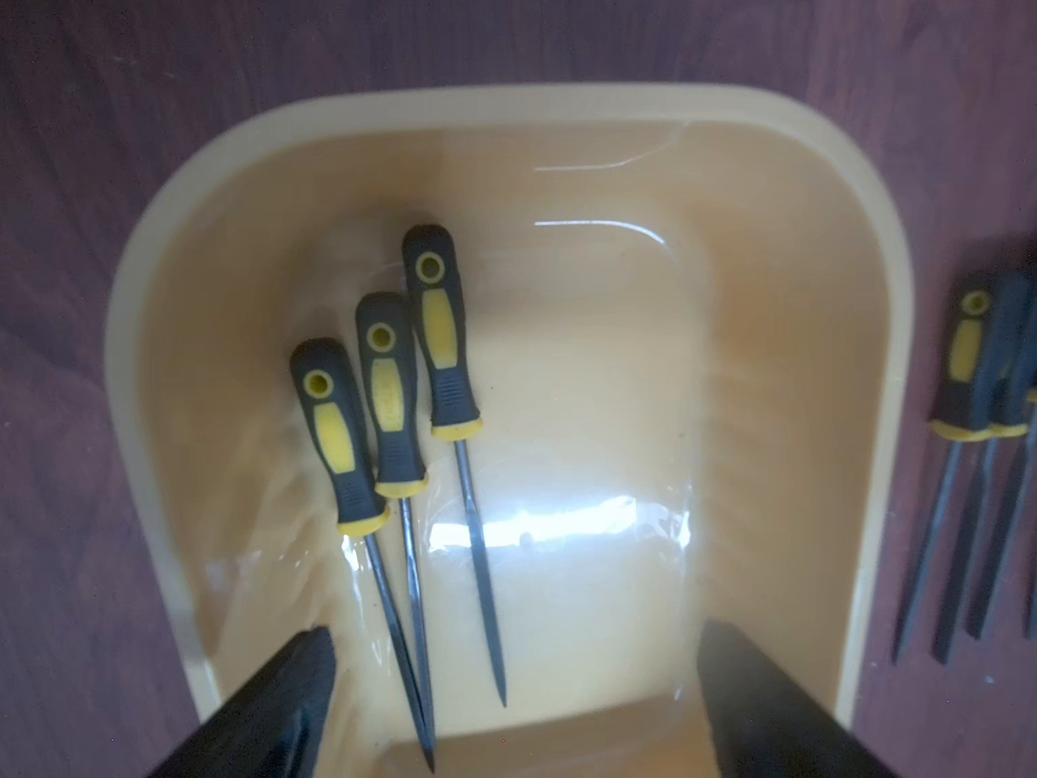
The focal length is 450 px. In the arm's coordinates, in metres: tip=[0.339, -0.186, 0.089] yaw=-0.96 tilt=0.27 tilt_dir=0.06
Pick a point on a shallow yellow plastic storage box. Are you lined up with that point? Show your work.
Shallow yellow plastic storage box: at (675, 227)
Going straight down, the gripper lands at: (492, 479)
Error right in the image ≈ 0.062 m
Error up in the image ≈ 0.082 m
Image right, in the arm's axes = (cos(yaw), sin(yaw)) = (cos(-0.96), sin(-0.96)) = (0.574, -0.819)
Image up, in the arm's axes = (-sin(yaw), cos(yaw)) = (0.819, 0.574)
Move = error right × image right + error up × image up = 0.062 × (0.574, -0.819) + 0.082 × (0.819, 0.574) = (0.103, -0.004) m
New position = tip + move = (0.339, -0.186) + (0.103, -0.004) = (0.442, -0.190) m
Length of the move = √(0.103² + (-0.004)²) = 0.103 m
Lined up (within 0.02 m)? 0.103 ≥ 0.02, so no
